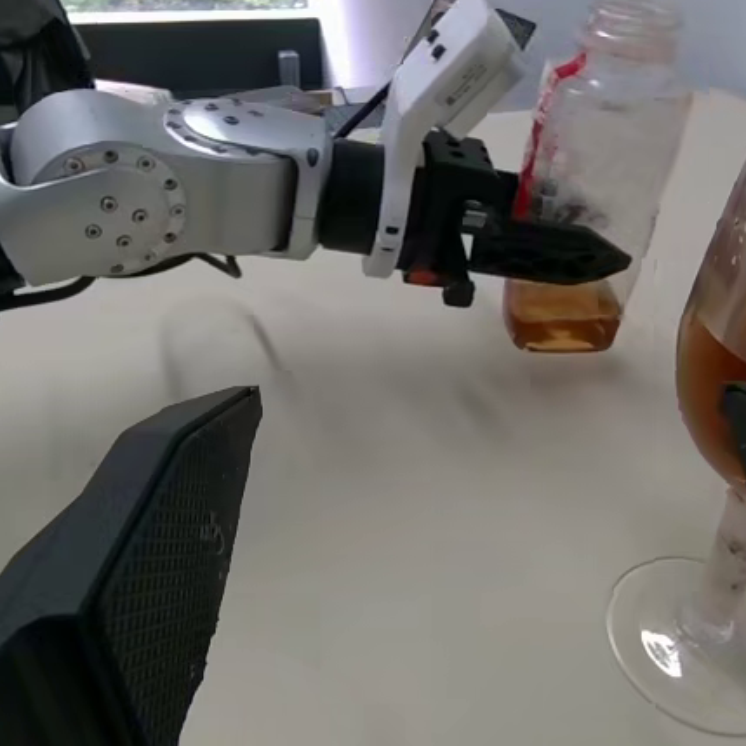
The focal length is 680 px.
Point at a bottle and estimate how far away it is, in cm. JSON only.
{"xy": [611, 112], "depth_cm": 27.1}
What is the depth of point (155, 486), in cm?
6.9
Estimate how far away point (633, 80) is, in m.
0.27
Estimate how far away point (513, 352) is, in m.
0.34
